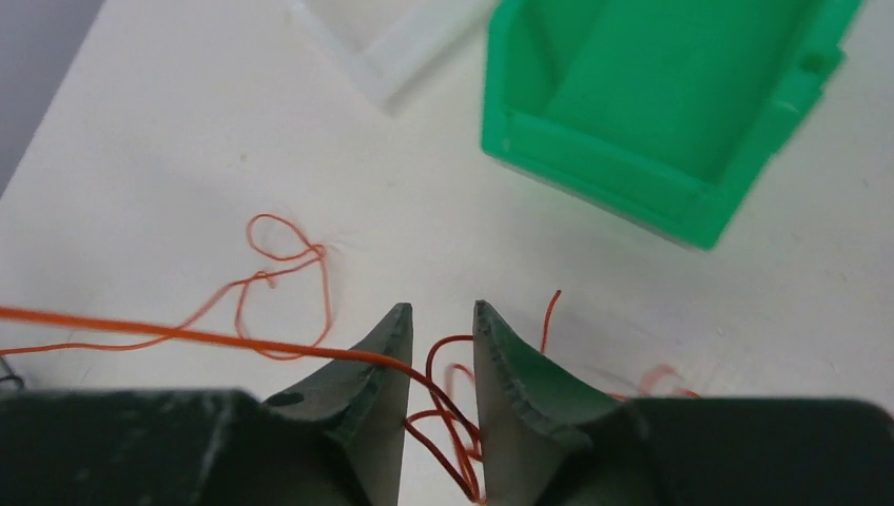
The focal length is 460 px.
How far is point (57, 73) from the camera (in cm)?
49.0
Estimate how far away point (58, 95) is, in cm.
47.0
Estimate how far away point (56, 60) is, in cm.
49.6
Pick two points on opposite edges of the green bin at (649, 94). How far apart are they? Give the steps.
True size ≈ 12.6 cm
Opposite edges: (484, 124), (798, 124)
Size in the image = 798 − 484 = 314 px
